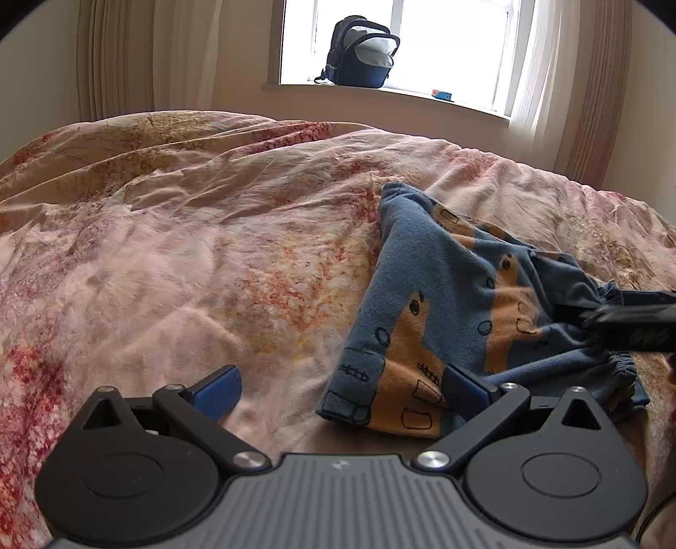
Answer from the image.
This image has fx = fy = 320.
Tell me: the dark backpack located at (361, 53) or the wrinkled pink floral duvet located at (190, 254), which is nearer the camera? Answer: wrinkled pink floral duvet
Can you tell how far the spot at pixel (239, 362) is from the camera (cm)? Leave out the unit. Answer: 15.5
what is distance of the spot at pixel (388, 44) to the camera
I need it in cm. Leave out the unit. Answer: 127.7
